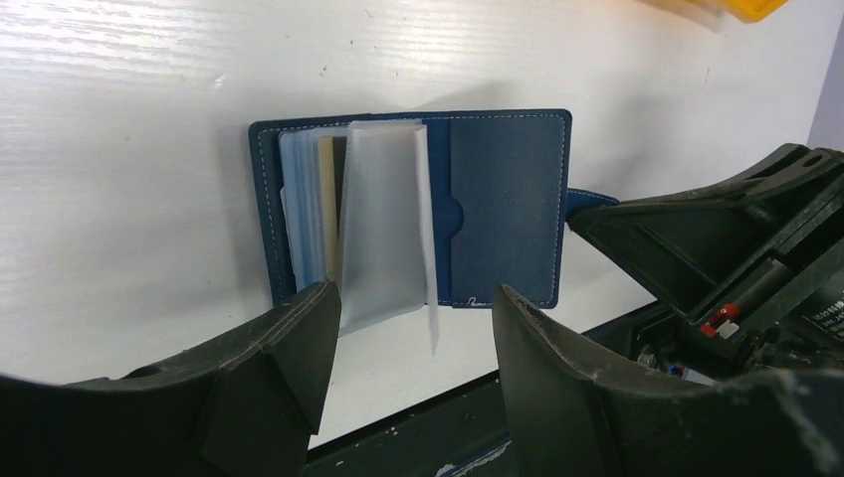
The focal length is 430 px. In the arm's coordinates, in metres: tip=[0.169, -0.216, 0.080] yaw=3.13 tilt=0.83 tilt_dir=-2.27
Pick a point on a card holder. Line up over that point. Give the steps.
Card holder: at (502, 199)
Spot straight below the gripper: (376, 269)
Error right in the image ~ 0.071 m
Error up in the image ~ 0.020 m
Image right, in the arm's axes = (cos(yaw), sin(yaw)) = (cos(3.13), sin(3.13)) = (-1.000, 0.012)
Image up, in the arm's axes = (-sin(yaw), cos(yaw)) = (-0.012, -1.000)
Move = error right * image right + error up * image up = 0.071 * (-1.000, 0.012) + 0.020 * (-0.012, -1.000) = (-0.071, -0.019) m
Goal = tip + move = (0.169, -0.216) + (-0.071, -0.019) = (0.098, -0.235) m
Length of the move = sqrt((-0.071)**2 + (-0.019)**2) = 0.073 m
Lined up before the move (within 0.02 m)? 0.073 >= 0.02, so no
